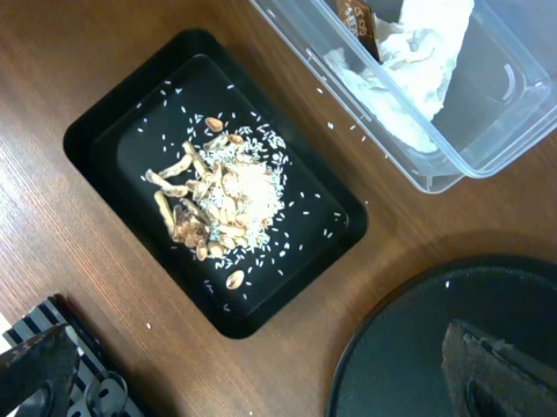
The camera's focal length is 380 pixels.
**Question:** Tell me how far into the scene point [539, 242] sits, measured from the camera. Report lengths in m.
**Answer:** 0.425 meters

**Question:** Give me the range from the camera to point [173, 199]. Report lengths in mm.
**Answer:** 401 millimeters

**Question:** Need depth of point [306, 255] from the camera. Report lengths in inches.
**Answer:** 16.1 inches

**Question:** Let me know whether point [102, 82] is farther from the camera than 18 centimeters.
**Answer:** Yes

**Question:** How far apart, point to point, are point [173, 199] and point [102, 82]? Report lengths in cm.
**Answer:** 15.0 centimeters

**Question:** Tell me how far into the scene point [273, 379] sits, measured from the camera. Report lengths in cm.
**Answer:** 40.3 centimeters

